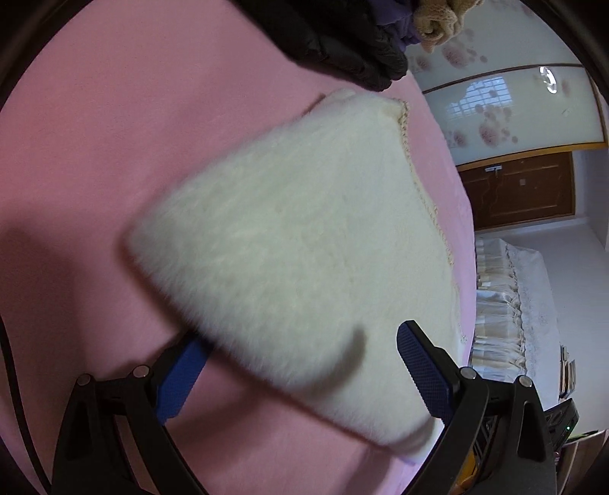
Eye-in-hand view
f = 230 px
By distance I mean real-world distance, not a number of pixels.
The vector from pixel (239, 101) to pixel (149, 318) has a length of 12.4 cm.
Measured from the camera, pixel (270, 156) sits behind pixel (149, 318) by 2.3 cm.
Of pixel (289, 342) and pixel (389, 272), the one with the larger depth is pixel (389, 272).
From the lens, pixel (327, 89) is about 18.3 cm away.
